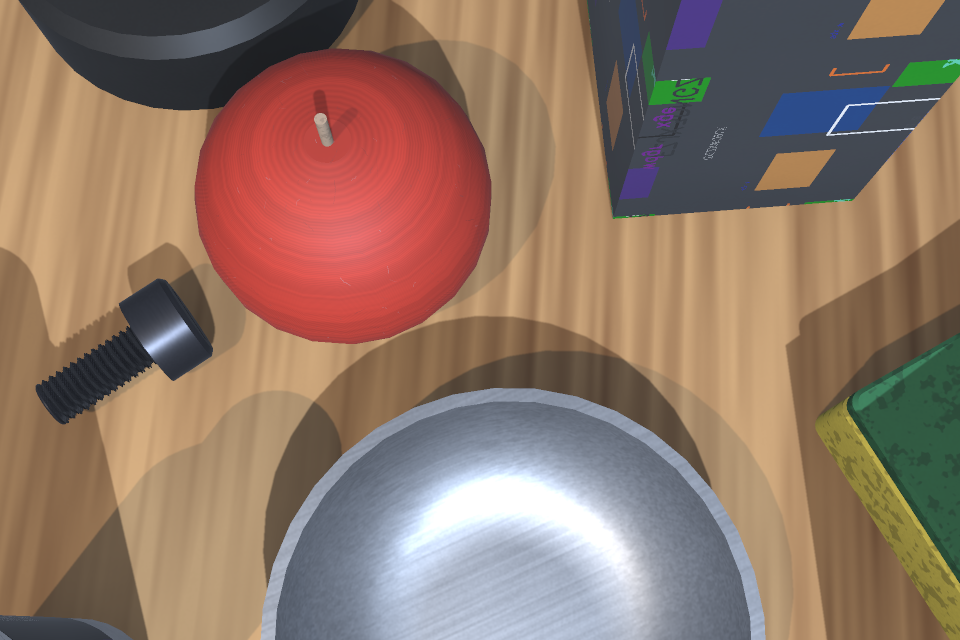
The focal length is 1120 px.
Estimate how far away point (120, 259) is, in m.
0.287
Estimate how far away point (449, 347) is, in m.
0.281
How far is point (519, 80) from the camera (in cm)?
30.1
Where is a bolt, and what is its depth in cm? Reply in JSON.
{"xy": [129, 353], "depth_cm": 26.5}
